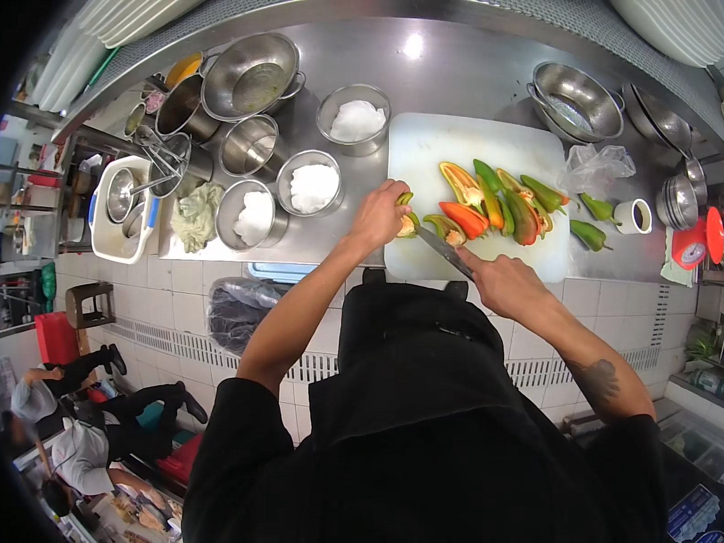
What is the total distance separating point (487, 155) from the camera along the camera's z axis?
48.7 centimetres

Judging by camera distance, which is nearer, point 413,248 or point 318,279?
point 318,279

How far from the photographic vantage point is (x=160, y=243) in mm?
627

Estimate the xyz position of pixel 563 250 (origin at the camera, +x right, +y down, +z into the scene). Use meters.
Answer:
(0.414, -0.047, 0.470)

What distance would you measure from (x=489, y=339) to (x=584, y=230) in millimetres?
327

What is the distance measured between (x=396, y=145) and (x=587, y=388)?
0.522 metres

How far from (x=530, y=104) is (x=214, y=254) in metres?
0.826

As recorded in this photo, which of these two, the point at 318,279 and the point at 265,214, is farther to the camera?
the point at 265,214

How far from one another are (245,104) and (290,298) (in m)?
0.481

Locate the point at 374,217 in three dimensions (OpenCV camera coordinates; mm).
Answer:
(17, -79, 405)

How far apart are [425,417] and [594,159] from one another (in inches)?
18.79

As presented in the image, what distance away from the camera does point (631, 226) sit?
1.363 feet

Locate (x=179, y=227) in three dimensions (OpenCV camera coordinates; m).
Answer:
(-0.464, -0.110, 0.591)

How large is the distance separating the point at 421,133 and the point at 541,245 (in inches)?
13.23

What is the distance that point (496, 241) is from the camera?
50.9 cm

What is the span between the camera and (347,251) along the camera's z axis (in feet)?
1.292

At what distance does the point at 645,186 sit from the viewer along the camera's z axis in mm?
450

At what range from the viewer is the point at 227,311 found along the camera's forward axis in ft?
3.348

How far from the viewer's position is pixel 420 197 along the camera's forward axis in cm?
50.8

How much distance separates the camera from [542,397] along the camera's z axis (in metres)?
1.300
